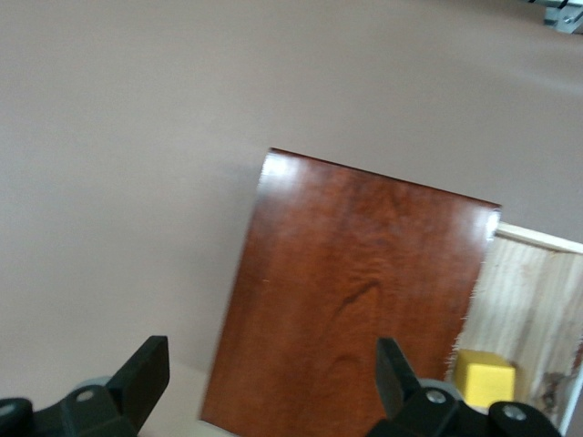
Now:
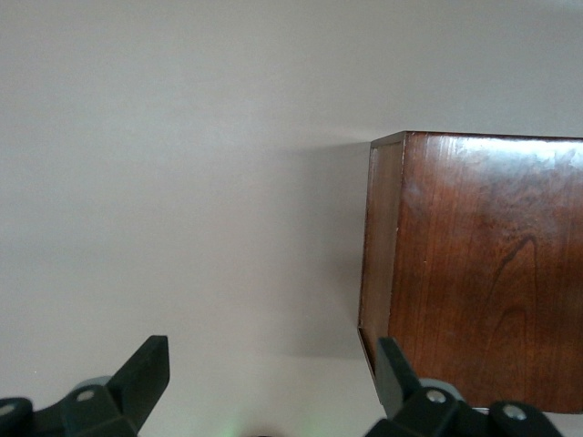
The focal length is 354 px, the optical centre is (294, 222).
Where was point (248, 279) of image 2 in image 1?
[163, 276]
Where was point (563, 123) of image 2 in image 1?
[502, 194]
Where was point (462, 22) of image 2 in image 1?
[410, 76]
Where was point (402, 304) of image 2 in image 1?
[236, 318]
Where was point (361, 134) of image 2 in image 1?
hidden
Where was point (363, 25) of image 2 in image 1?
[317, 63]
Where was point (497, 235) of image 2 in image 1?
[342, 271]
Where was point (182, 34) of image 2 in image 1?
[163, 47]
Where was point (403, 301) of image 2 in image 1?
[237, 316]
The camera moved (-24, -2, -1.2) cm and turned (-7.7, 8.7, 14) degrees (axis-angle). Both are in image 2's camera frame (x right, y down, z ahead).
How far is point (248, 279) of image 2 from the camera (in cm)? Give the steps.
In image 1: (163, 276)
Lens distortion: small
Corrected for the turn = (163, 276) rotated by (7.7, -8.7, -14) degrees = (114, 269)
Shift in x = 114 - 248 = -134 px
Pixels from centre = 114 - 294 = -180 px
Depth = (focal length * move right - pixels from centre * move ahead) / shift = (354 * (-24) - (-180) * (-1.2)) / (-134) = (-8496 - 216) / (-134) = -8712 / (-134) = 65.0 cm
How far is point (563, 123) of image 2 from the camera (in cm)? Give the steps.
In image 1: (502, 194)
Lens distortion: small
Corrected for the turn = (502, 194) rotated by (7.7, -8.7, -14) degrees = (423, 108)
Shift in x = 423 - 563 = -140 px
Pixels from centre = 423 - 294 = 129 px
Depth = (focal length * move right - pixels from centre * move ahead) / shift = (354 * (-24) - 129 * (-1.2)) / (-140) = (-8496 - (-154.8)) / (-140) = -8341.2 / (-140) = 59.6 cm
